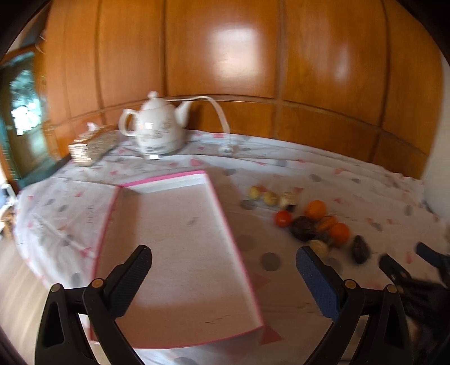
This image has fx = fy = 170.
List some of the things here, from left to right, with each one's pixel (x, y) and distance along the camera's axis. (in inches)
- tissue box: [90, 146]; 17.3 in
- white floral teapot: [159, 126]; 16.5 in
- white box with pink rim: [197, 289]; 7.1 in
- small yellow fruit: [254, 193]; 12.2 in
- small yellow fruit: [270, 198]; 11.8 in
- red tomato: [283, 218]; 10.2 in
- dark brown dried fruit: [303, 228]; 9.5 in
- orange fruit: [315, 210]; 10.4 in
- small yellow fruit: [321, 249]; 8.0 in
- orange fruit: [327, 222]; 10.2 in
- orange fruit: [340, 232]; 8.8 in
- dark brown dried fruit: [360, 252]; 7.5 in

